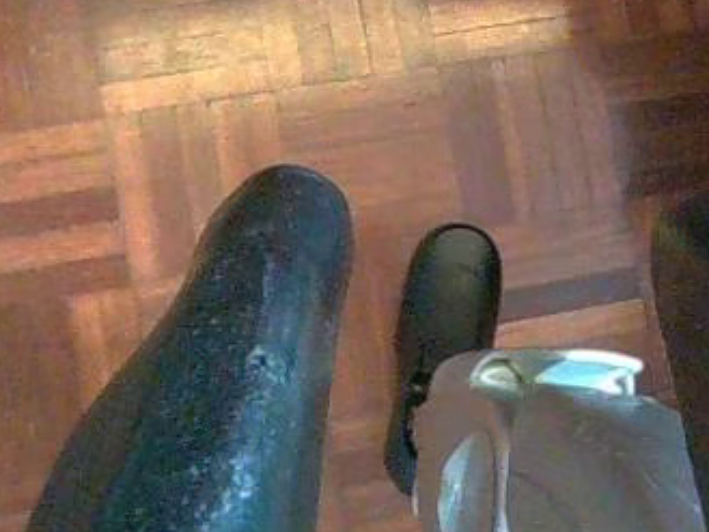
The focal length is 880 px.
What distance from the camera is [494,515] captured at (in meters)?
0.31

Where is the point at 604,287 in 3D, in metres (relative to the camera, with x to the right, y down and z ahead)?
(0.188, 0.017, 0.646)

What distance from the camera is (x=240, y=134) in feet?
2.10

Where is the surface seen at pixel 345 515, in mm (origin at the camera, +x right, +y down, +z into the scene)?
(-5, 181, 658)

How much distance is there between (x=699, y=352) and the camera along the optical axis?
3.60 inches

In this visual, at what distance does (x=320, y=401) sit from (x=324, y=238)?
1.7 centimetres

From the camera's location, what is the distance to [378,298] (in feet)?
2.13

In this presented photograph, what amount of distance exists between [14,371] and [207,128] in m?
0.22

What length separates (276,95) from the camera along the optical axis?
0.64m

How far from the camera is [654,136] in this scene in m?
0.64

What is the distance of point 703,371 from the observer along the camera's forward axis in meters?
0.09

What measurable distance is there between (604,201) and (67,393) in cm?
41.7

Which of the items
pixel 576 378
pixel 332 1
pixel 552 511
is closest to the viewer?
pixel 552 511

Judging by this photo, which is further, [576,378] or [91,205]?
[91,205]

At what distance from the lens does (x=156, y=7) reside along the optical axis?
0.64 metres

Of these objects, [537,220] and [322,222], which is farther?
[537,220]

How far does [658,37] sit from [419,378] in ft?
1.02

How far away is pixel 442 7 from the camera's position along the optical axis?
63.2 cm

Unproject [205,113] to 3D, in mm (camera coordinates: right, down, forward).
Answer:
(-108, -112, 642)

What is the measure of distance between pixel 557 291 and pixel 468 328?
3.04 inches

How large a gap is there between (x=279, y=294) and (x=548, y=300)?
59.2cm

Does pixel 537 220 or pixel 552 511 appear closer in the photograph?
pixel 552 511

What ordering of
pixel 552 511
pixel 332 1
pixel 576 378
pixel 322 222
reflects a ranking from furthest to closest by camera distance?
pixel 332 1
pixel 576 378
pixel 552 511
pixel 322 222
